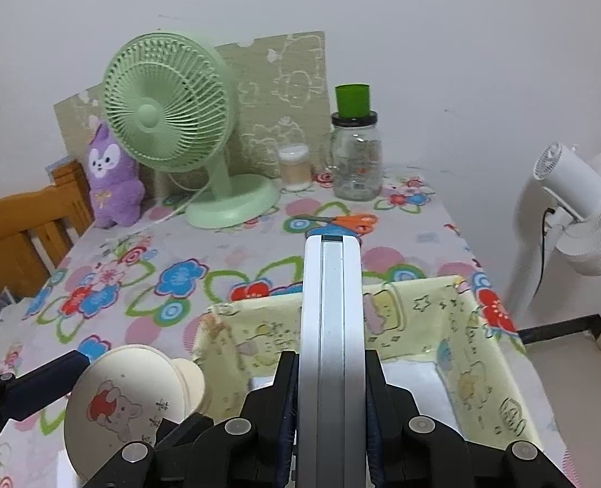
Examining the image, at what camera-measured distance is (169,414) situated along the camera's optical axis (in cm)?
11.6

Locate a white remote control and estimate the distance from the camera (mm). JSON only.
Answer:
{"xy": [331, 394], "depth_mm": 89}

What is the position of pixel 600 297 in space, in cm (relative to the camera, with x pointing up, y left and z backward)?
(-17.0, -110.6, -87.2)

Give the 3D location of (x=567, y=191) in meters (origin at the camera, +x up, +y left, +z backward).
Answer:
(0.113, -0.490, -0.479)

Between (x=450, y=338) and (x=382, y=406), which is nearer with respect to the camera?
(x=382, y=406)

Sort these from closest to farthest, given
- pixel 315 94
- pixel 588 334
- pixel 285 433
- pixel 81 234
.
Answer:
1. pixel 285 433
2. pixel 315 94
3. pixel 81 234
4. pixel 588 334

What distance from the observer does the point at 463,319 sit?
21.3 cm

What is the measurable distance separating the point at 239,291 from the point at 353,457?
33.8 cm

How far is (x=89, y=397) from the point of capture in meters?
0.12

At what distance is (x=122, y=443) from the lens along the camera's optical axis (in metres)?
0.11

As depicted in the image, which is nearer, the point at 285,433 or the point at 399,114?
the point at 285,433

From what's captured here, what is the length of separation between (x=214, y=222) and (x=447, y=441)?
51.2cm

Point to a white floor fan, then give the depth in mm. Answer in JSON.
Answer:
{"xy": [599, 208], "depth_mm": 451}

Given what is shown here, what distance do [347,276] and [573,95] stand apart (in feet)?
2.61

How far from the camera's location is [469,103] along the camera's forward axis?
1.873ft

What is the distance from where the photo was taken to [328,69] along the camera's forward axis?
55.7 centimetres

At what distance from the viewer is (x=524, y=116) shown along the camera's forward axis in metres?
0.57

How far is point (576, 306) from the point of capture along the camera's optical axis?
0.92 metres

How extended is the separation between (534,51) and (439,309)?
2.070 ft

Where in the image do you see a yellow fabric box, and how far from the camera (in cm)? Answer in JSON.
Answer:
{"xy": [473, 339], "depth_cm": 19.7}
